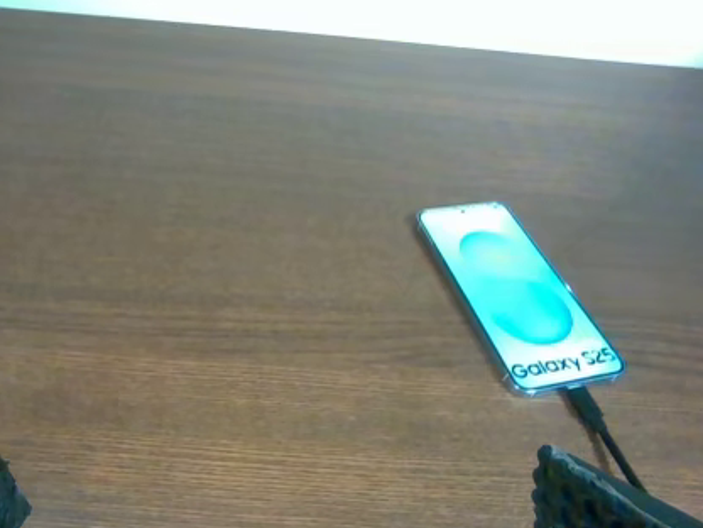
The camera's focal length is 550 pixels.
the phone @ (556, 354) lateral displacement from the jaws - right: 0.155 m
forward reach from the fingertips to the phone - 0.190 m
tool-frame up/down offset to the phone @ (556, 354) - down: 0.096 m
